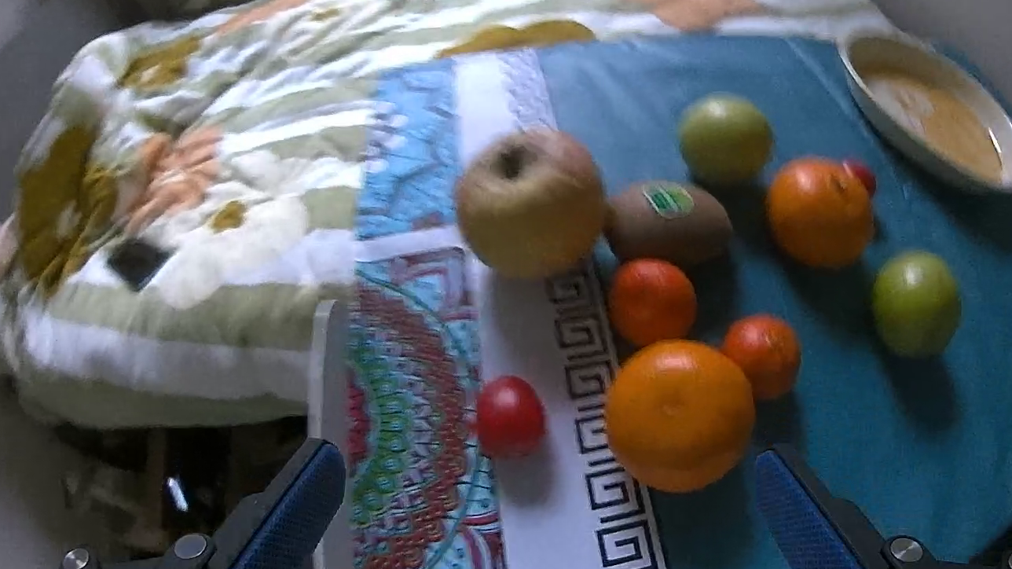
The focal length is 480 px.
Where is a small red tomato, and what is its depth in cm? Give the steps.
Pixel: (507, 409)
Endpoints: (510, 376), (510, 457)
Apparent size = 457 - 376 = 81 px
Physical size: about 3.3 cm
Depth = focal length * physical size / apparent size = 480 * 3.3 / 81 = 19.6 cm
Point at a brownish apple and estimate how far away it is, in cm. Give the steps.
Pixel: (529, 200)
Endpoints: (460, 230), (600, 179)
Apparent size = sqrt((600 - 460)^2 + (230 - 179)^2) = 149 px
Physical size: about 6.5 cm
Depth = focal length * physical size / apparent size = 480 * 6.5 / 149 = 20.9 cm
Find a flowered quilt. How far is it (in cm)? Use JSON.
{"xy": [215, 142], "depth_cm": 64.7}
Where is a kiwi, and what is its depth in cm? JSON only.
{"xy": [669, 221], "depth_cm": 21.4}
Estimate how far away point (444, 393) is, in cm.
21.7
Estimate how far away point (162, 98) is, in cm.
64.6
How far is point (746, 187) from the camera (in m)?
0.27
